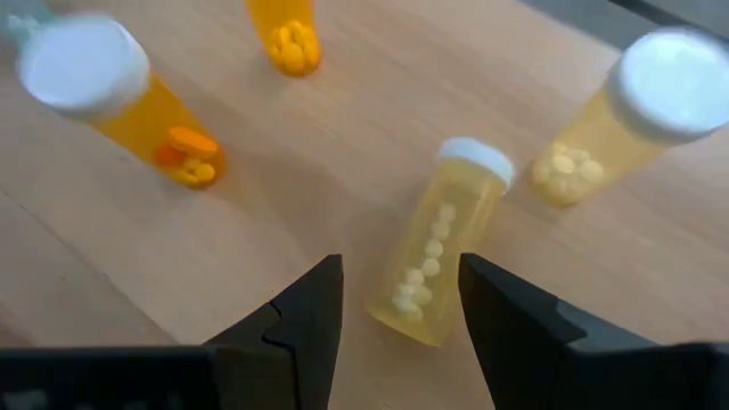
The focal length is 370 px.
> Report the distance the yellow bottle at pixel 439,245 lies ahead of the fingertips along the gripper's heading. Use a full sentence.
Only counting the approach direction, the yellow bottle at pixel 439,245 is forward of the fingertip plane by 1.4 centimeters.
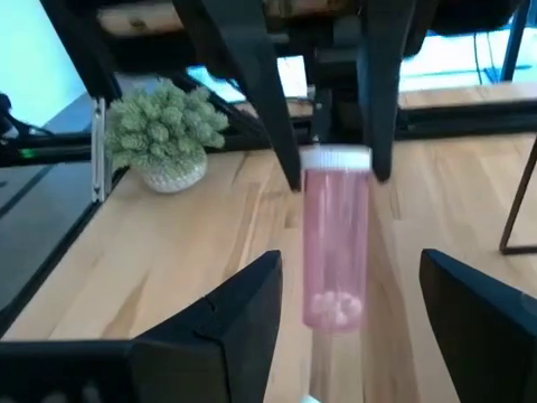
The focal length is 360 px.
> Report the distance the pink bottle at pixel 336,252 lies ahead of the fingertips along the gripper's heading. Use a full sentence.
Only counting the approach direction, the pink bottle at pixel 336,252 is forward of the fingertip plane by 2.0 centimeters.
